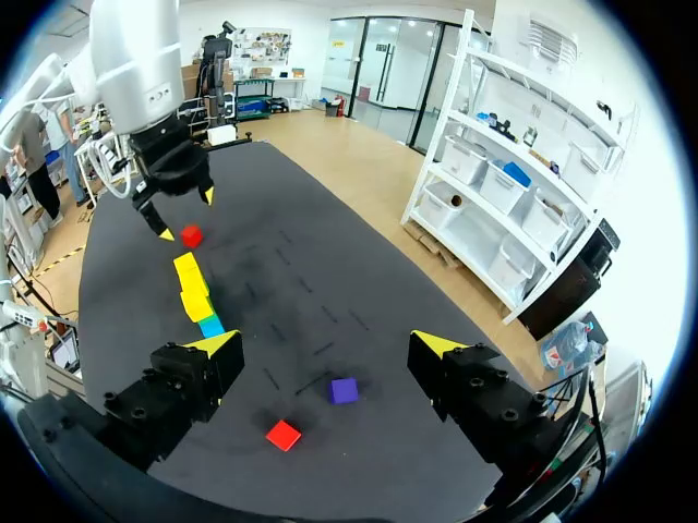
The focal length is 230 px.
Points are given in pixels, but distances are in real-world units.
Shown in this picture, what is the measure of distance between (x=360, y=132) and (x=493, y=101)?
230.0 centimetres

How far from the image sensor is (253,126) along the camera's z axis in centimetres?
276.3

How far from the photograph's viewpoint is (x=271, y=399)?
25.2cm

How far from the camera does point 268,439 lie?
21.2 centimetres

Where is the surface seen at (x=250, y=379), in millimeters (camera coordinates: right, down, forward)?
(-113, 171, 264)

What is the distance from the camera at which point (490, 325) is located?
1189mm

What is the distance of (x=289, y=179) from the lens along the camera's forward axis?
2.005 feet

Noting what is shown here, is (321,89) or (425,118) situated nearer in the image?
(425,118)

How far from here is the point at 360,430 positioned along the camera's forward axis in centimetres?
23.7

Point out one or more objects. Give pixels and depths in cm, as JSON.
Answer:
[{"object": "red cube", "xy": [285, 435], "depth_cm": 20.0}, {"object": "purple cube", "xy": [346, 390], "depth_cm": 24.9}]

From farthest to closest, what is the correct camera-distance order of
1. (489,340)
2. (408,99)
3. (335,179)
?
(408,99)
(335,179)
(489,340)

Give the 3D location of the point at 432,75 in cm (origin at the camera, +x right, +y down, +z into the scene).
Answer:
(129.2, -234.8, 215.0)

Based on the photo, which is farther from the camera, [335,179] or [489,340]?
[335,179]

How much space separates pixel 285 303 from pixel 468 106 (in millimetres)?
1912

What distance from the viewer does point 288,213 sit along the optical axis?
510 millimetres

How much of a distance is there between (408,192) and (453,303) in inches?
75.22

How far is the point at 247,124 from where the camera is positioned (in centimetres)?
282.0

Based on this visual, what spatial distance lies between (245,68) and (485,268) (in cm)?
359.1
